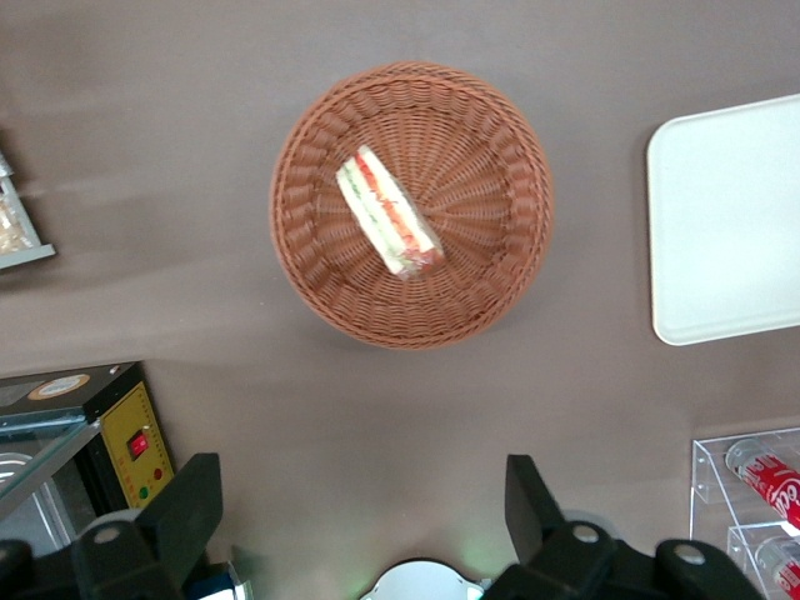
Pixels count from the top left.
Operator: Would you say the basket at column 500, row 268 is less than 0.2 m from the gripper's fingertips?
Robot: Nope
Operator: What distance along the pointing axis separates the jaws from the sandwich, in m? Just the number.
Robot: 0.319
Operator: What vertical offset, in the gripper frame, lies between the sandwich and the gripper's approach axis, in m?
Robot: up by 0.090
